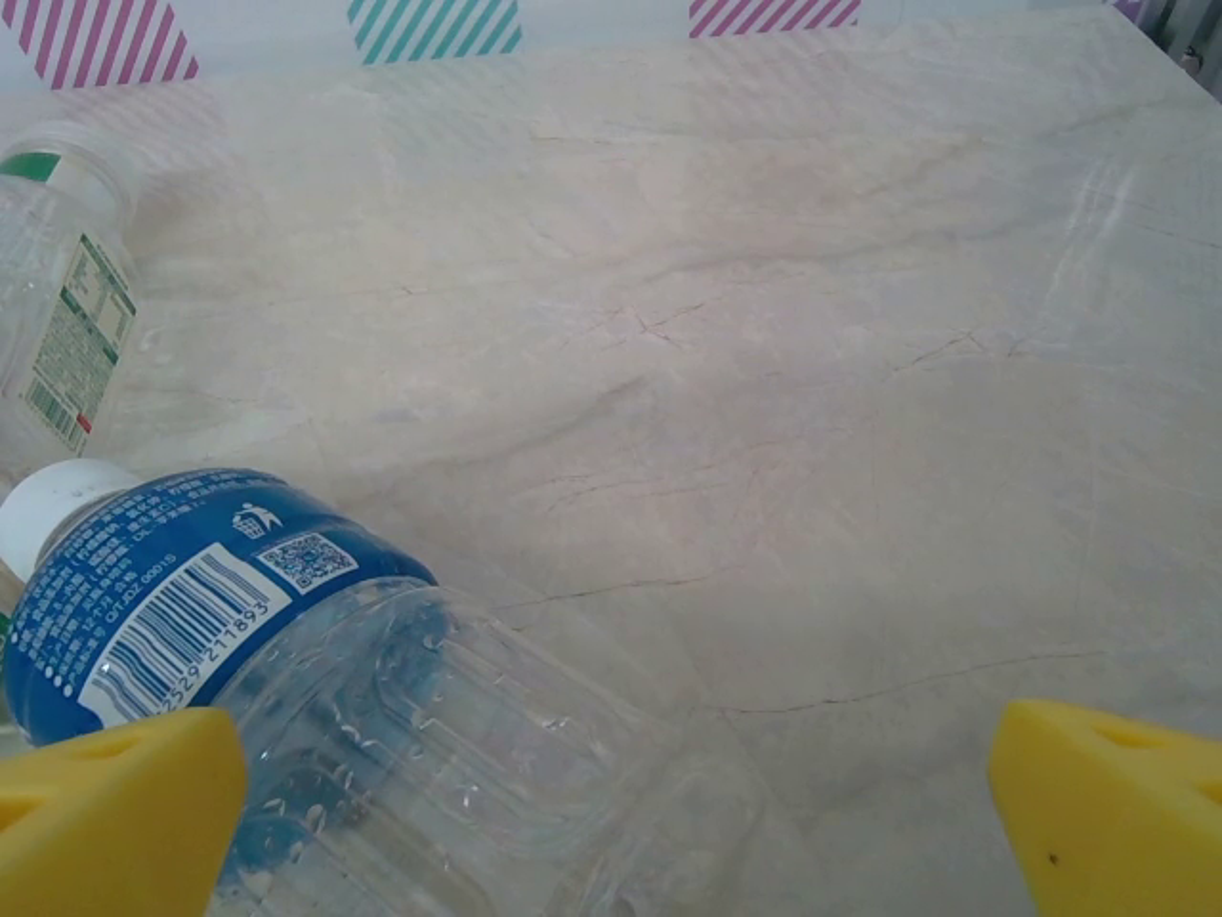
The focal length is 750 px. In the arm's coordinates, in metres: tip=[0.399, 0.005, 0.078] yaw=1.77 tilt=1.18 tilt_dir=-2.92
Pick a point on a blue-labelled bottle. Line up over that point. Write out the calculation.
Blue-labelled bottle: pixel (287, 650)
Spot straight below the gripper: (634, 872)
Offset right in the picture ~ -0.050 m
Offset up in the picture ~ 0.018 m
Picture right, in the arm's axes = (cos(yaw), sin(yaw)) = (cos(1.77), sin(1.77)) = (-0.198, 0.980)
Picture up, in the arm's axes = (-sin(yaw), cos(yaw)) = (-0.980, -0.198)
Move = offset right * picture right + offset up * picture up = -0.050 * (-0.198, 0.980) + 0.018 * (-0.980, -0.198) = (-0.008, -0.053) m
Target = tip + move = (0.399, 0.005) + (-0.008, -0.053) = (0.391, -0.048) m
Length of the move = sqrt((-0.008)**2 + (-0.053)**2) = 0.054 m
Already lined up (within 0.02 m)? 0.054 >= 0.02, so no
